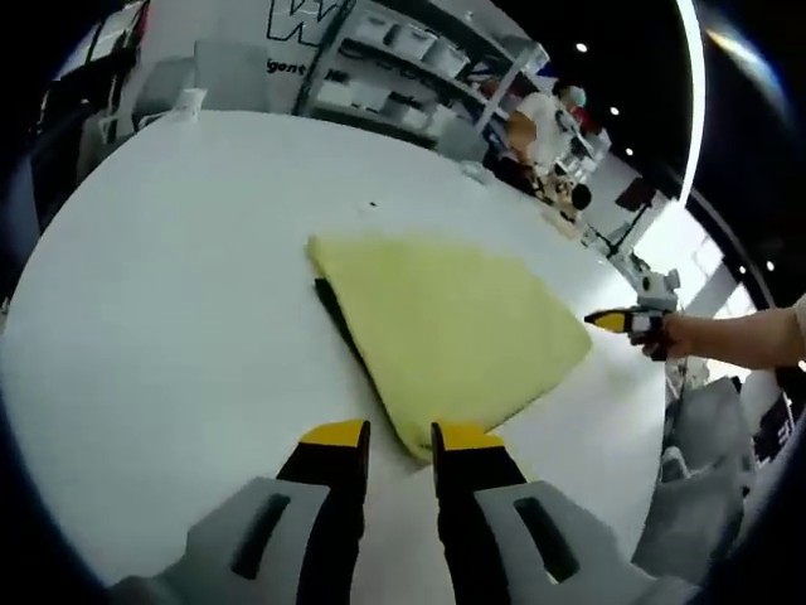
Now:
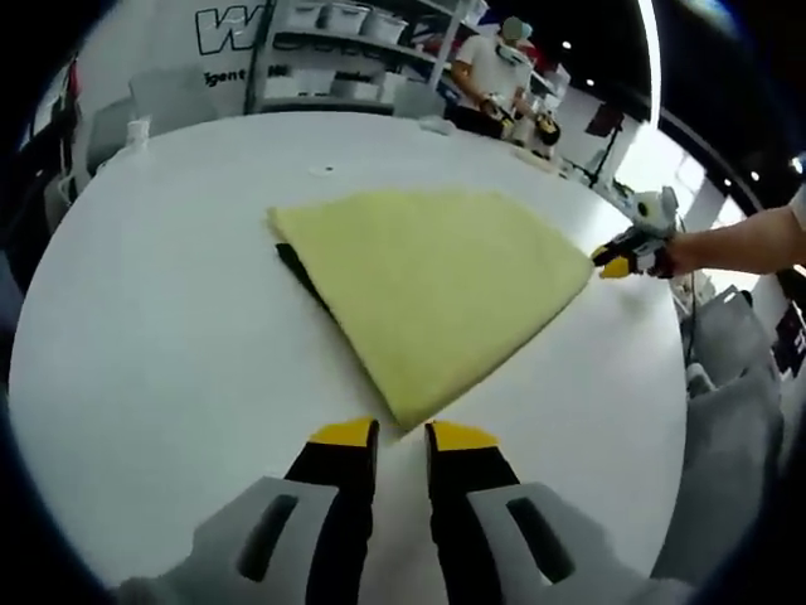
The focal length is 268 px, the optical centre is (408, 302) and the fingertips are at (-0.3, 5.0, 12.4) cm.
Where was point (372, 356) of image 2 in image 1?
[389, 395]
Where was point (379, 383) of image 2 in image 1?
[393, 418]
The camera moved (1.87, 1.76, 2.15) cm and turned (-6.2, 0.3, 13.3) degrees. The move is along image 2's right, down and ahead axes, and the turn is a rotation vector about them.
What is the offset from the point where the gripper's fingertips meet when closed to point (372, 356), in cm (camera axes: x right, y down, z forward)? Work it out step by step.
Match in image 1: (389, 395)
Lens distortion: small
With the camera's turn undone = (389, 395) rotated by (6.2, -0.3, -13.3) degrees = (406, 366)
Shift in x = 406 - 372 = 34 px
Pixels from centre = 406 - 408 = -2 px
Depth = (focal length * move right - pixels from centre * move ahead) / shift = (268 * 1.87 - (-2) * 2.15) / 34 = (501.16 - (-4.3)) / 34 = 505.46 / 34 = 14.9 cm
Right of the camera = (x - centre x) * depth / focal length = (372 - 408) * 14.9 / 268 = -2.0 cm
Down from the camera = (y - centre y) * depth / focal length = (356 - 302) * 14.9 / 268 = 3.0 cm
From the fingertips = (right, down, depth) - fingertips = (-2.0, 3.0, 14.9) - (-0.3, 5.0, 12.4) = (-1.7, -2.0, 2.5) cm
Between the fingers? no
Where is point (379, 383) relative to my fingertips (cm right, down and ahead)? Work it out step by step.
Match in image 1: (393, 418)
Lens distortion: small
With the camera's turn undone = (393, 418) rotated by (6.2, -0.3, -13.3) degrees = (415, 386)
Shift in x = 415 - 379 = 36 px
Pixels from centre = 415 - 408 = 7 px
Depth = (focal length * move right - pixels from centre * move ahead) / shift = (268 * 1.87 - 7 * 2.15) / 36 = (501.16 - 15.05) / 36 = 486.11 / 36 = 13.5 cm
Right of the camera ~ -1.5 cm
Down from the camera ~ 4.3 cm
From the fingertips = (right, down, depth) - fingertips = (-1.5, 4.3, 13.5) - (-0.3, 5.0, 12.4) = (-1.2, -0.7, 1.1) cm
Between the fingers? maybe
